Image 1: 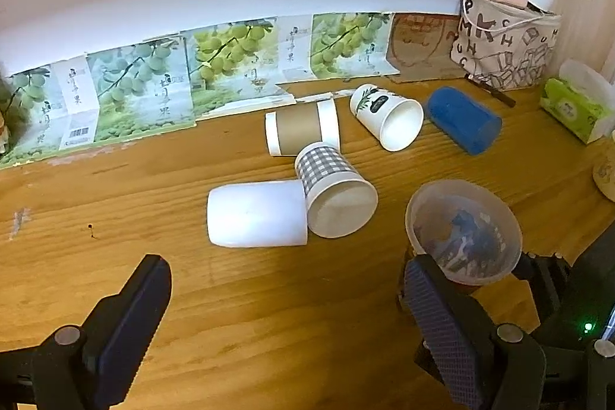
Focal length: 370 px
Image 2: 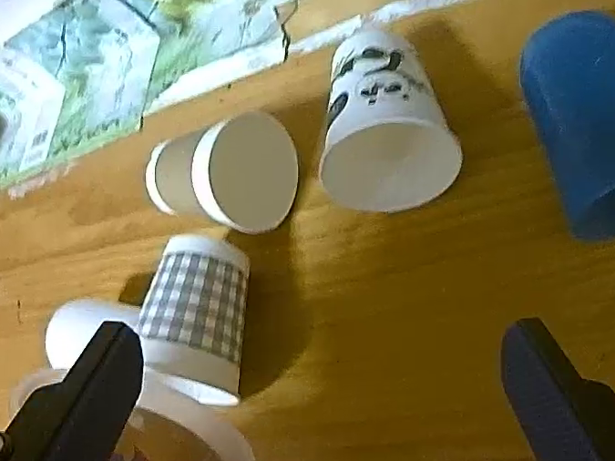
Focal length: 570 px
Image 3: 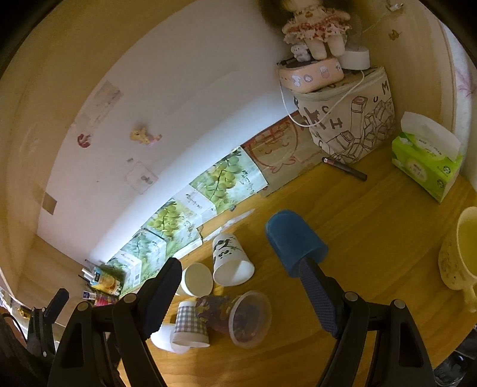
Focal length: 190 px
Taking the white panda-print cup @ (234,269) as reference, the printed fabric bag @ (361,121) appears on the right side in the photo.
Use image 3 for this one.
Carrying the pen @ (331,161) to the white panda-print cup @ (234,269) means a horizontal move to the left in the frame.
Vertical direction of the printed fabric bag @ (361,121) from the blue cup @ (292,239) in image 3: up
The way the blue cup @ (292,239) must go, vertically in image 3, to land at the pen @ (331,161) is up.
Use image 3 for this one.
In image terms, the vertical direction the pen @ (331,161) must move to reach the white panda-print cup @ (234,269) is down.
